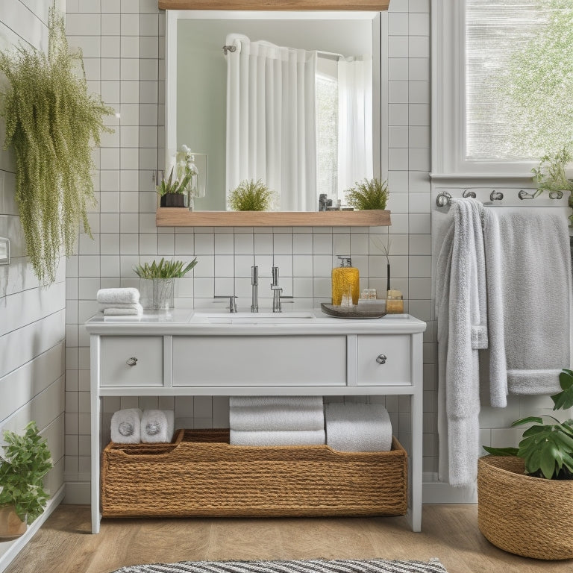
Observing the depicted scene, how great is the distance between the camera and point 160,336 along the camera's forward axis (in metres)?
2.25

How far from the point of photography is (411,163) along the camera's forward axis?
104 inches

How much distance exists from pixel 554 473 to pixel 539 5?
6.35 ft

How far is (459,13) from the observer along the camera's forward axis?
8.57 ft

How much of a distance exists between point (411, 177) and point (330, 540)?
1501 mm

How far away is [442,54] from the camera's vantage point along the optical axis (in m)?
2.62

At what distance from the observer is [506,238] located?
2543 mm

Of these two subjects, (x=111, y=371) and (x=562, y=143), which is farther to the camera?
(x=562, y=143)

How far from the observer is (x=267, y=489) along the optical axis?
7.68ft

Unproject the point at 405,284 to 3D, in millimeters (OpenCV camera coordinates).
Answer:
(516, -8, 2666)

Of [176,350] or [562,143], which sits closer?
[176,350]

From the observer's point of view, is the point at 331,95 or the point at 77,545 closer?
the point at 77,545

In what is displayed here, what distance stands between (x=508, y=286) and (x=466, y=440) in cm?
66

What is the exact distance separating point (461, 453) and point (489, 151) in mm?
1278

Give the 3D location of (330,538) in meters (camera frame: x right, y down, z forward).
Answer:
(0.16, 0.92, 2.25)

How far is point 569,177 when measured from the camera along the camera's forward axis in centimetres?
262

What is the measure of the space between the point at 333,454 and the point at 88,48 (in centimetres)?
194

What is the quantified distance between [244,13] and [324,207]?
2.90ft

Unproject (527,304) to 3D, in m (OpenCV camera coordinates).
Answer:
(0.99, 0.08, 2.53)

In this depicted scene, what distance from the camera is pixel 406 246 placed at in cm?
267

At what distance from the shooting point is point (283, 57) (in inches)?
102
